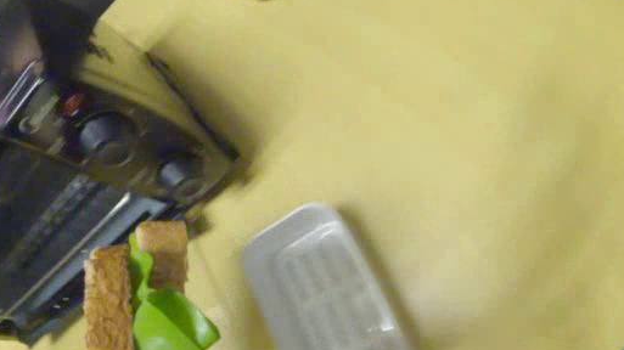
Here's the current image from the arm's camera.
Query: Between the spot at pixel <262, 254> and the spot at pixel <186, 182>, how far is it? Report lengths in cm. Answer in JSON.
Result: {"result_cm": 7.9}
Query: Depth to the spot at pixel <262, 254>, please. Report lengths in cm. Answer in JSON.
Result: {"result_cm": 27.0}
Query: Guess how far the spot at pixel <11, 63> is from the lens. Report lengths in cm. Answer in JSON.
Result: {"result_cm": 19.5}
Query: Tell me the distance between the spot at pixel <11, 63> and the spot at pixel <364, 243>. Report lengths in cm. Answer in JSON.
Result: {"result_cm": 28.4}
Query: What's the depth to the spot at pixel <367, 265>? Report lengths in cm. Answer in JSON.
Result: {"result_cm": 26.0}
